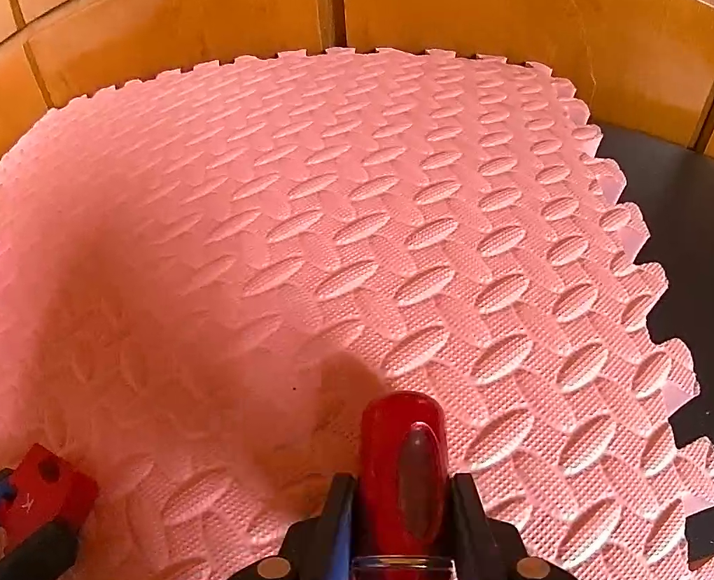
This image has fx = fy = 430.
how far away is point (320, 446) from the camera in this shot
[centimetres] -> About 13.4 cm.
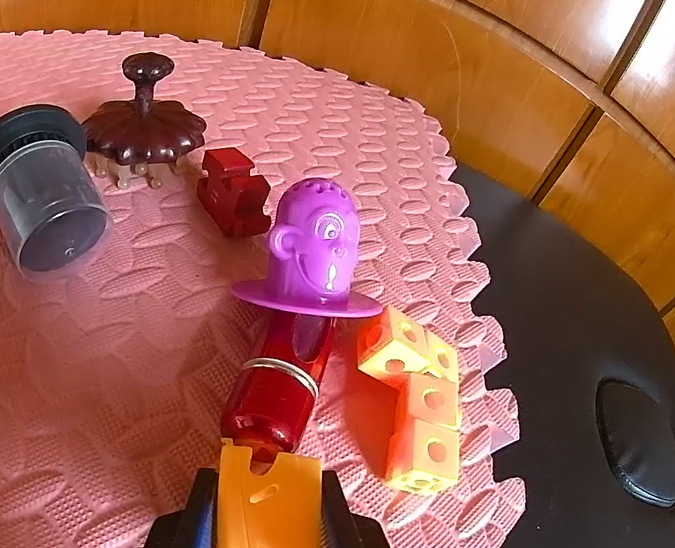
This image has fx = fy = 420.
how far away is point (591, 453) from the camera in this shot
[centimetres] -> About 23.5 cm.
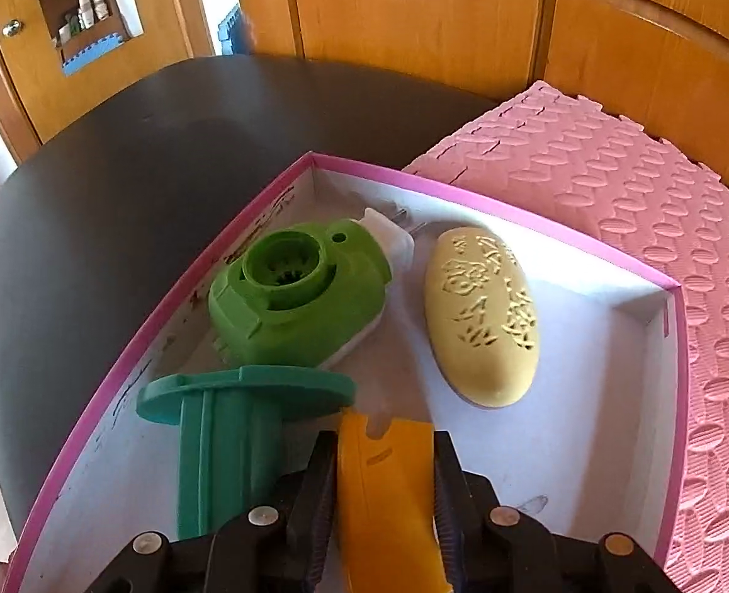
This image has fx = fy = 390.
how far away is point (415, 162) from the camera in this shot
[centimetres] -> About 23.4 cm.
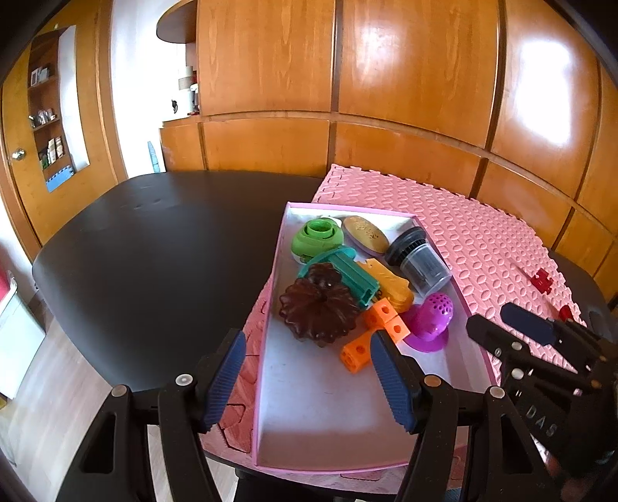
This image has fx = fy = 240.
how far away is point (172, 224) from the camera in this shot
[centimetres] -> About 39.9 cm.
